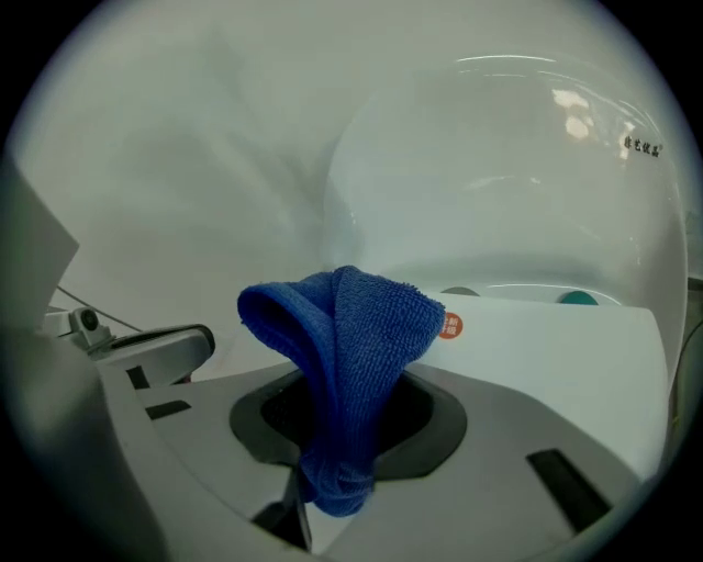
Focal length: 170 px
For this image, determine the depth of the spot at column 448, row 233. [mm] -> 127mm
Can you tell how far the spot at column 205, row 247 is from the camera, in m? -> 0.338m
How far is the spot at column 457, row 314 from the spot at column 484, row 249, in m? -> 0.065m
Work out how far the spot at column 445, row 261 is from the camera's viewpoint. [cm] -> 14.0cm
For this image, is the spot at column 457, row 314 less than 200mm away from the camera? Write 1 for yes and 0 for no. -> 1
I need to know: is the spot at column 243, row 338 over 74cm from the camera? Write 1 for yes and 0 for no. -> 0
